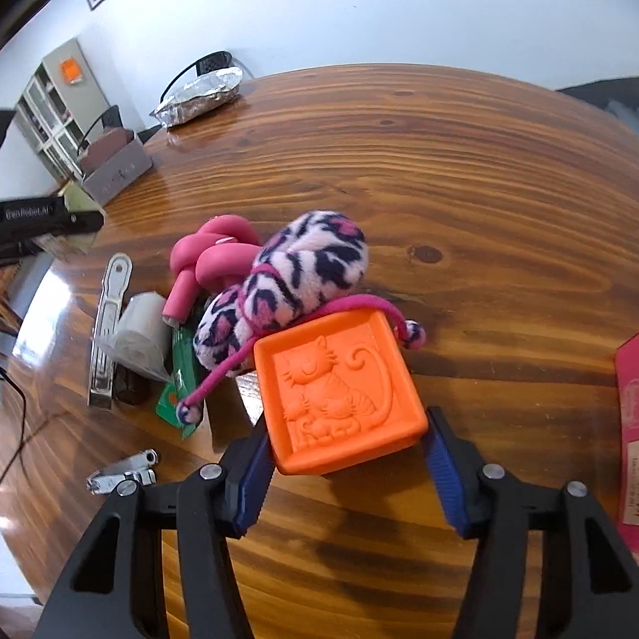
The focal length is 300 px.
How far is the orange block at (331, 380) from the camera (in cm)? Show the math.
Actual size ~ 5.3 cm
Edge pixels: (312, 320), (358, 462)
Size in pixels = sqrt((358 - 312)**2 + (462 - 320)**2) = 149 px
Distance from the camera = focal length * actual size / size in pixels = 300 * 5.3 / 149 = 10.7 cm
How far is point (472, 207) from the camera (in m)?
0.200
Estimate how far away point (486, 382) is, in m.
0.147
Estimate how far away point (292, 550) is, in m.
0.121
